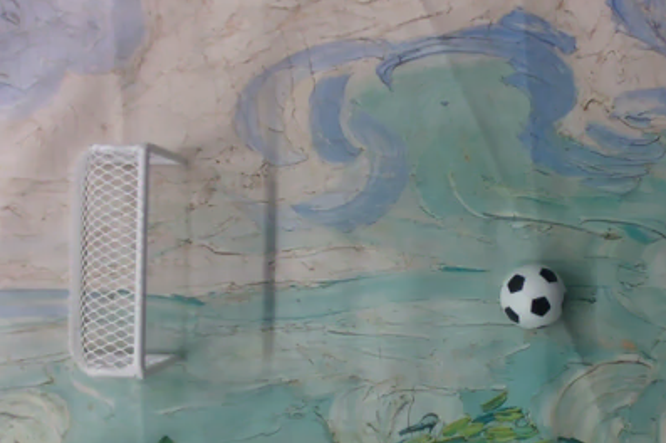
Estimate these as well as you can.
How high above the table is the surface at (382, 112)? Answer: About 0.000 m.
